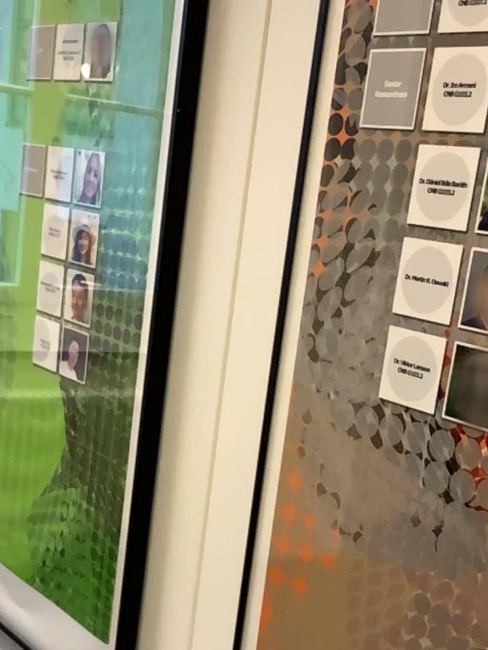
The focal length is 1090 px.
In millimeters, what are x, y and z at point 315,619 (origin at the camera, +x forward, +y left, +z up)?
(1192, -81, -328)

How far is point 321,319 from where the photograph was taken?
1.20 meters

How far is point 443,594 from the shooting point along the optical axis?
105 centimetres

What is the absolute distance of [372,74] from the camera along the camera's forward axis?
3.73 ft

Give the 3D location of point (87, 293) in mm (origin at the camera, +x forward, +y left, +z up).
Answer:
(1572, 226, 45)

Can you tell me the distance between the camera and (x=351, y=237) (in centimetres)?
116

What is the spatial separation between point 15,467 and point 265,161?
2.38 ft

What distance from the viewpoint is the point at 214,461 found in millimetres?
1364

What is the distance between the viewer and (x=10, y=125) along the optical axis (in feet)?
5.74

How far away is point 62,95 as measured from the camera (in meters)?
1.62

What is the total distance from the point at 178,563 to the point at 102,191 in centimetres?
53

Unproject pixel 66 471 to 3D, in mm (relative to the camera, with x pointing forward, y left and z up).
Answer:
(1613, 266, -220)

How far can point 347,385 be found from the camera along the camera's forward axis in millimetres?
1161

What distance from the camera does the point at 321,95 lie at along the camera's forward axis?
119 cm
